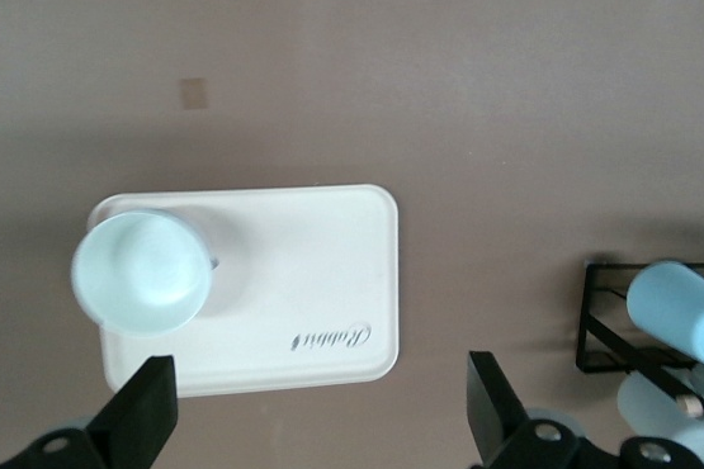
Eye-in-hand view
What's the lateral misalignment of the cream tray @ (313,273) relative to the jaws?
3.4 centimeters left
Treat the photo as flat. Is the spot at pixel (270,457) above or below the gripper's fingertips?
below
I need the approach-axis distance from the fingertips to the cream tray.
35.0 centimeters
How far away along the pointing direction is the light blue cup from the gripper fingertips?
25.0 centimeters
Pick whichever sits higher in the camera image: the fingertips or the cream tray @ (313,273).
the cream tray @ (313,273)
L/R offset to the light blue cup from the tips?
29.9 centimeters right
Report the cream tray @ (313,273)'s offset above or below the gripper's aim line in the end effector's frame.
7.1 centimeters down
